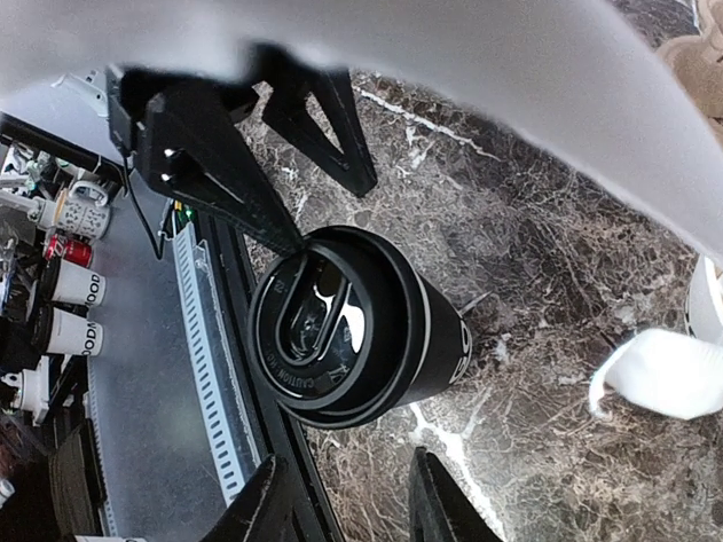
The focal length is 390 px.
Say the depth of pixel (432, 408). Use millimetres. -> Pixel (432, 408) is at a depth of 245 millimetres.
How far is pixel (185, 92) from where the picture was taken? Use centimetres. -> In camera coordinates, pixel (185, 92) has a depth of 11.6 centimetres.
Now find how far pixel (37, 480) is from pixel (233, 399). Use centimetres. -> Pixel (233, 399) and pixel (37, 480) sit about 83.6 centimetres from each other.
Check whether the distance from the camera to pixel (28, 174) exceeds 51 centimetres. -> yes
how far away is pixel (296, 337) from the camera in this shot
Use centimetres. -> In this image, the depth of pixel (296, 337) is roughly 16.2 centimetres.
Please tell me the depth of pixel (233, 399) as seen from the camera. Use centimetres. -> Pixel (233, 399) appears at a camera distance of 35.2 centimetres.
